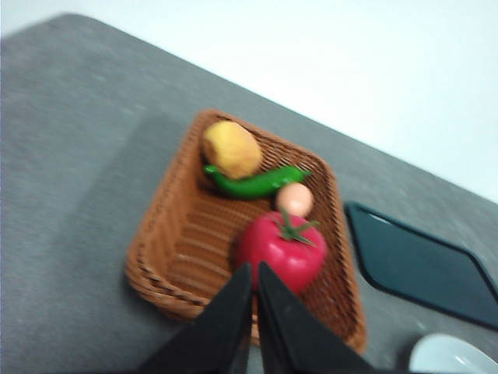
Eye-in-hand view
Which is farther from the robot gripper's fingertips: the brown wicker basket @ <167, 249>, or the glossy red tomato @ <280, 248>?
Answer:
brown wicker basket
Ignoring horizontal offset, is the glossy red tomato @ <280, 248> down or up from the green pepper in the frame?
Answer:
down
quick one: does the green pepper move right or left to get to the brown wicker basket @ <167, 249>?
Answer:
left
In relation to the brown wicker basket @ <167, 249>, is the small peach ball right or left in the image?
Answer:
right
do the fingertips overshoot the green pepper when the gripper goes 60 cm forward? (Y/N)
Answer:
Y
